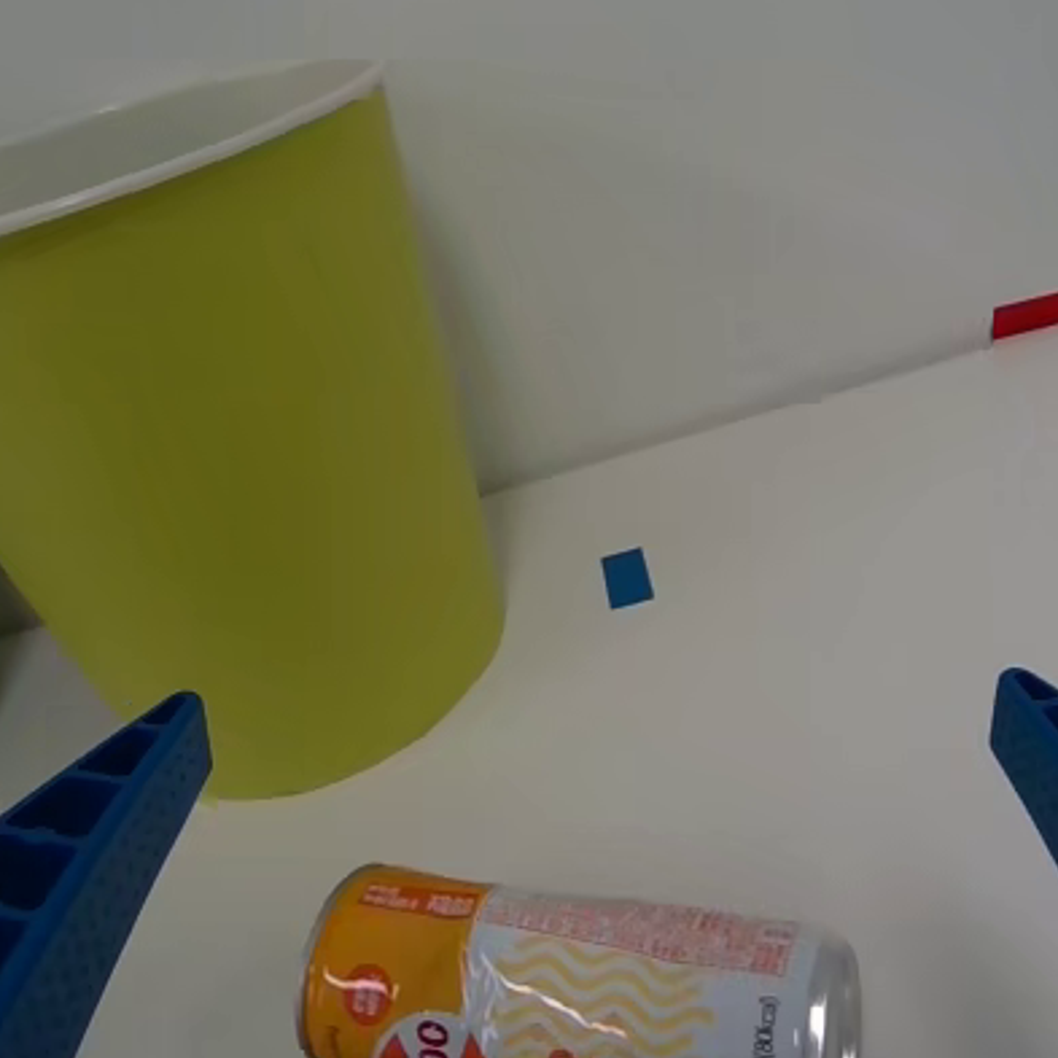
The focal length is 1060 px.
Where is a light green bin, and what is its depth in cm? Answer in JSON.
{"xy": [216, 459], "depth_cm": 31.7}
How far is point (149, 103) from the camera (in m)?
0.439
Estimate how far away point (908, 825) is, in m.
0.316
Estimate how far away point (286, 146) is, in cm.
29.4
